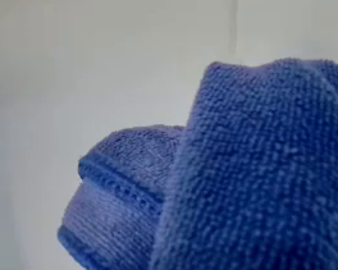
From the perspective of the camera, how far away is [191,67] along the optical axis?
24.73 inches

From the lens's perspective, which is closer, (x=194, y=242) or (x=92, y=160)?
(x=194, y=242)

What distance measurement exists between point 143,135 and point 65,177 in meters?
0.726

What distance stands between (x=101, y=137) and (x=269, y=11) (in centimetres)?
68.0

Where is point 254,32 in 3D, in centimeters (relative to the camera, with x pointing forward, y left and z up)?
(58.5, -25.5, 34.8)

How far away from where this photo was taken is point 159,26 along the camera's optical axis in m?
0.677

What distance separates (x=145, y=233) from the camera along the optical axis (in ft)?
0.204

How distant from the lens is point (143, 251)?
0.059 m

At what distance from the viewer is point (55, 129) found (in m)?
0.725

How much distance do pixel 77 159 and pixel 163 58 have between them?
1.460 ft

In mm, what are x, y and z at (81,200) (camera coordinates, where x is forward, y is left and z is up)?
(79, 38, -26)

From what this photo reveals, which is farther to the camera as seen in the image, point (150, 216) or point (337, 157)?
point (150, 216)

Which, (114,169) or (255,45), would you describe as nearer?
(114,169)

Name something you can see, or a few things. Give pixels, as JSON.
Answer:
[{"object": "cloth", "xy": [248, 246]}]

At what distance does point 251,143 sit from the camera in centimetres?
5.2

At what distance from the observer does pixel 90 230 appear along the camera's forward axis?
0.223 ft

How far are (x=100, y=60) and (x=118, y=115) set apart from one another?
0.725 ft

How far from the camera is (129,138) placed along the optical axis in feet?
0.278
